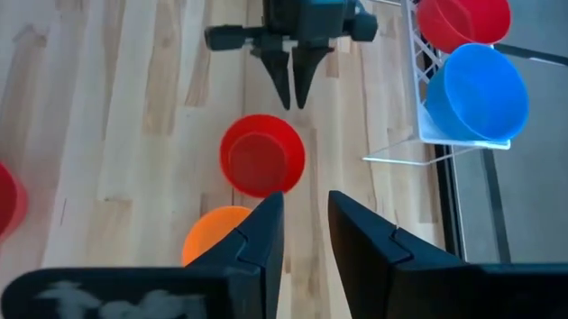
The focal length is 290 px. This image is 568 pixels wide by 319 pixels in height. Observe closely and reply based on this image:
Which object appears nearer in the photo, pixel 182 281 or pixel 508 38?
pixel 182 281

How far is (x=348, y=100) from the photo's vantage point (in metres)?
0.509

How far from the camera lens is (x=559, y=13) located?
216.9 centimetres

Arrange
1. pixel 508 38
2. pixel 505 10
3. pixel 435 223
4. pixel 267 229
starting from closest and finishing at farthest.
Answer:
1. pixel 267 229
2. pixel 505 10
3. pixel 435 223
4. pixel 508 38

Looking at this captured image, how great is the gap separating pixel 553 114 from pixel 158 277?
2615 millimetres

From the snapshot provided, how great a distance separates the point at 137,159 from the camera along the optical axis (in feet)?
1.319

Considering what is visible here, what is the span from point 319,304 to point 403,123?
1.105ft

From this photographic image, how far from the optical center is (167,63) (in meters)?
0.442

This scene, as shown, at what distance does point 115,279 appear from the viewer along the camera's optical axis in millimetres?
35

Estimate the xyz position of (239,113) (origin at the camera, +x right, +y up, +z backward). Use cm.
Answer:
(-6.9, 7.2, -45.4)

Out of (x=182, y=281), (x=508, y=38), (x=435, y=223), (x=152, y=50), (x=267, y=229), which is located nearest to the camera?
(x=182, y=281)

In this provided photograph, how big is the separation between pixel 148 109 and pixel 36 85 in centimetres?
14.3

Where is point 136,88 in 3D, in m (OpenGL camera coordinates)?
(-0.213, 0.102, -0.422)

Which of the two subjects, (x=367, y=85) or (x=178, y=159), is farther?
(x=367, y=85)

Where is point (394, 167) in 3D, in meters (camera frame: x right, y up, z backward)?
(0.190, -0.013, -0.504)

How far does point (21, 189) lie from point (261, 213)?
40.1cm

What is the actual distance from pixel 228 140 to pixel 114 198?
169 millimetres

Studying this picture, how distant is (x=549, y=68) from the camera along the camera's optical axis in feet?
6.567

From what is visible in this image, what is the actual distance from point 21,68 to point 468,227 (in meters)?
1.838

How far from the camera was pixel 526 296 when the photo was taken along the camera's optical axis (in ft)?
0.121

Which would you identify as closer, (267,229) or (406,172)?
(267,229)

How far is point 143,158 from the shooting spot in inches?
15.93

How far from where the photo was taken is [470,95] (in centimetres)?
37.9
